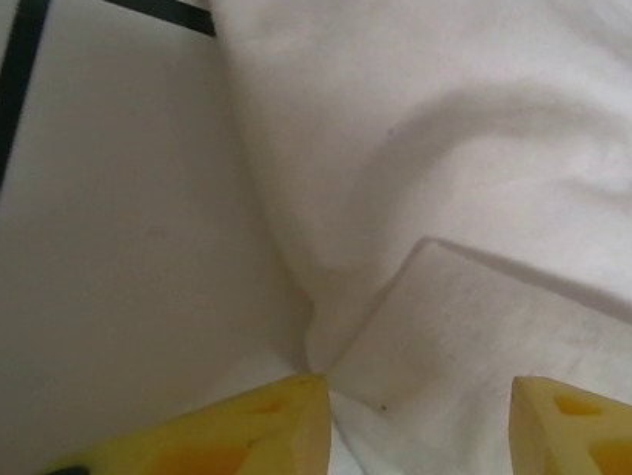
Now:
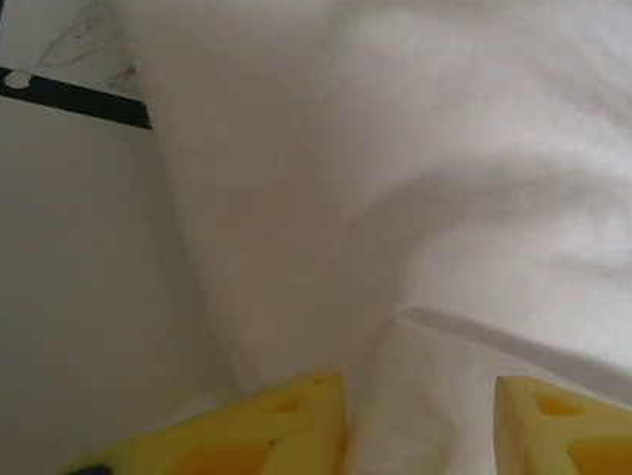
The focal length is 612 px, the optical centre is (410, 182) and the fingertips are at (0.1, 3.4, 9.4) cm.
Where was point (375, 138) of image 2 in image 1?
[408, 55]
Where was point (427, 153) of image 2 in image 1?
[454, 74]
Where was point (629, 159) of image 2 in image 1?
[627, 94]
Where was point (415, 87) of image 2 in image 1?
[443, 11]
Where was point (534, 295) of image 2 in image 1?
[546, 213]
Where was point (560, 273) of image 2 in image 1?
[569, 194]
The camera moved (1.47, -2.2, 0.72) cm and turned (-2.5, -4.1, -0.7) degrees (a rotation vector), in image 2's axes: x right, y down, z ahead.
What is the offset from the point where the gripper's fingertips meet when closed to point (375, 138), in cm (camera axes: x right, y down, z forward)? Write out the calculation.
Same point in image 1: (408, 55)
Lens distortion: small
Corrected for the turn = (408, 55) rotated by (2.5, 4.1, 0.7) degrees = (454, 27)
Disparity in y = 27 − 138 = -111 px
Pixels from centre = 27 − 182 = -155 px
Depth = (focal length × move down − pixels from centre × move ahead) ÷ disparity = (612 × (-2.2) − (-155) × 0.72) ÷ (-111) = (-1346.4 − (-111.6)) ÷ (-111) = -1234.8 ÷ (-111) = 11.1 cm
Right of the camera = (x − centre x) × depth ÷ focal length = (375 − 410) × 11.1 ÷ 612 = -0.6 cm
Down from the camera = (y − centre y) × depth ÷ focal length = (138 − 182) × 11.1 ÷ 612 = -0.8 cm
Offset = (right, down, depth) − fingertips = (-0.6, -0.8, 11.1) − (0.1, 3.4, 9.4) = (-0.7, -4.2, 1.7) cm
Would the fingertips close on that exact spot? no
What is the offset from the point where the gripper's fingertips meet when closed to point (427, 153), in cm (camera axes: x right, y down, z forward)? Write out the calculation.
Same point in image 1: (454, 74)
Lens distortion: small
Corrected for the turn = (454, 74) rotated by (2.5, 4.1, 0.7) degrees = (500, 46)
Disparity in y = 46 − 153 = -107 px
Pixels from centre = 46 − 182 = -136 px
Depth = (focal length × move down − pixels from centre × move ahead) ÷ disparity = (612 × (-2.2) − (-136) × 0.72) ÷ (-107) = (-1346.4 − (-97.92)) ÷ (-107) = -1248.48 ÷ (-107) = 11.7 cm
Right of the camera = (x − centre x) × depth ÷ focal length = (427 − 410) × 11.7 ÷ 612 = 0.3 cm
Down from the camera = (y − centre y) × depth ÷ focal length = (153 − 182) × 11.7 ÷ 612 = -0.6 cm
Offset = (right, down, depth) − fingertips = (0.3, -0.6, 11.7) − (0.1, 3.4, 9.4) = (0.2, -4.0, 2.3) cm
Would the fingertips close on that exact spot? no
